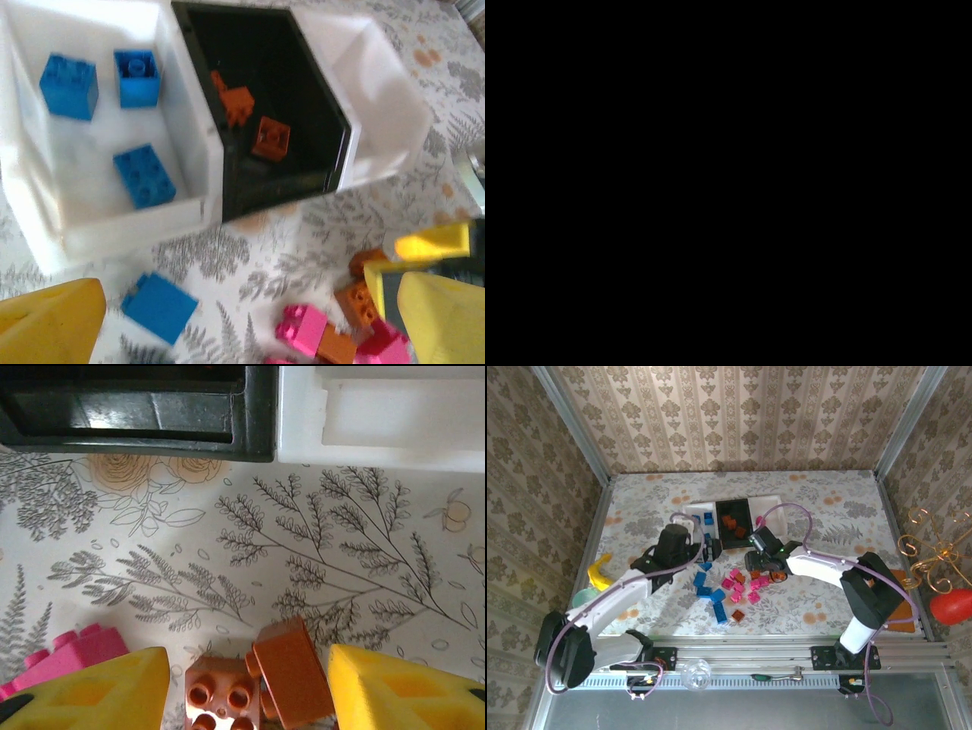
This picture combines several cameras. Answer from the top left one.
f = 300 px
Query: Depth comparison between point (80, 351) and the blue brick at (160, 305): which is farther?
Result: Between the blue brick at (160, 305) and point (80, 351), the one that lies farther from the camera is the blue brick at (160, 305).
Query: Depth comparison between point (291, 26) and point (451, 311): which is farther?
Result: Between point (451, 311) and point (291, 26), the one that lies farther from the camera is point (291, 26).
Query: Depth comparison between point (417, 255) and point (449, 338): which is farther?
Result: Between point (449, 338) and point (417, 255), the one that lies farther from the camera is point (417, 255).
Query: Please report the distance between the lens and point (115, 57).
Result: The photo places point (115, 57) at a depth of 236 mm.
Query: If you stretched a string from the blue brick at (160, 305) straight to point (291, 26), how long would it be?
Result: The distance from the blue brick at (160, 305) to point (291, 26) is 264 mm.
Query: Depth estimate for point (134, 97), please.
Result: Looking through the camera, point (134, 97) is about 254 mm away.
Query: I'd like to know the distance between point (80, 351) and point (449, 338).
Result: From point (80, 351) to point (449, 338) it is 98 mm.
